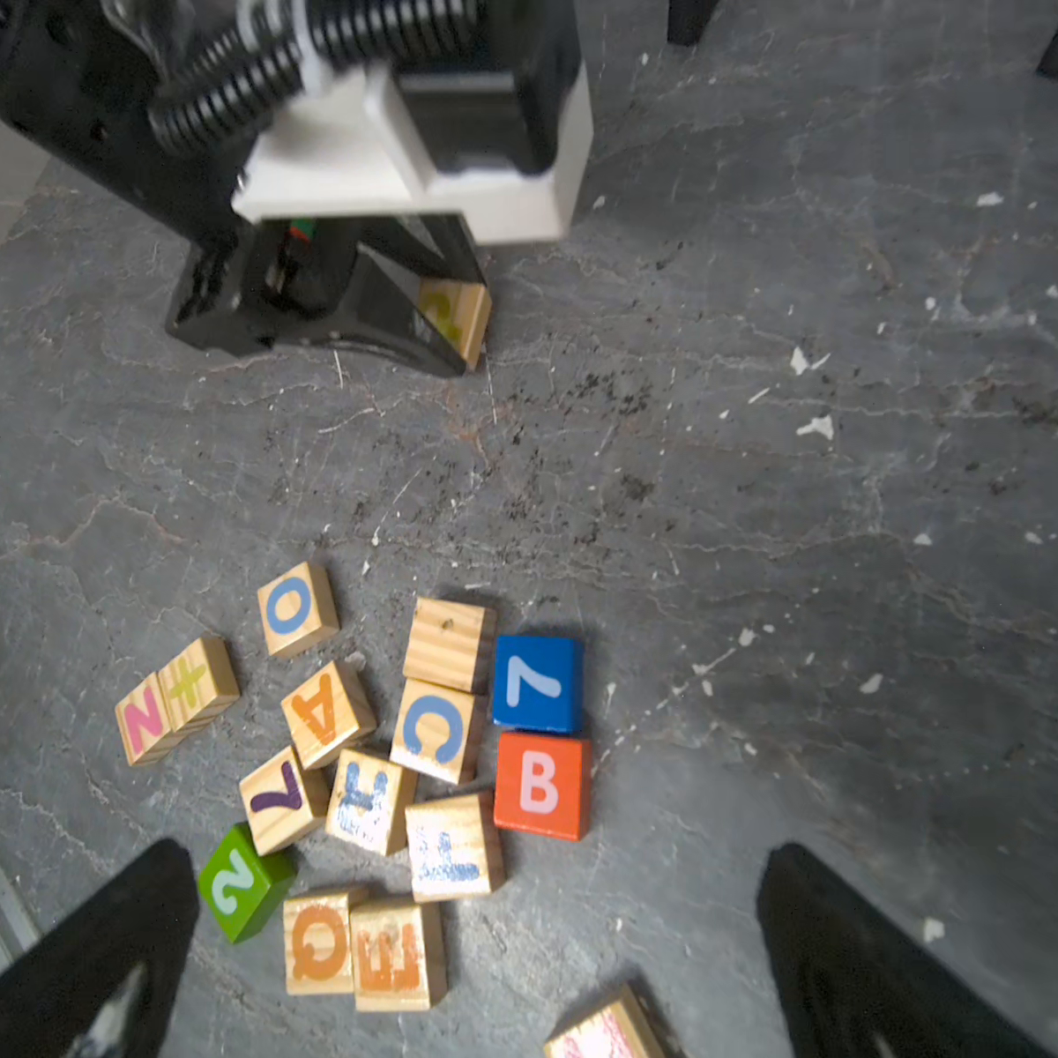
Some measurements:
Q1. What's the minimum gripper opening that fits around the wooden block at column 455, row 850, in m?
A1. about 0.032 meters

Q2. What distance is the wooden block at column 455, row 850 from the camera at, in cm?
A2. about 20.6 centimeters

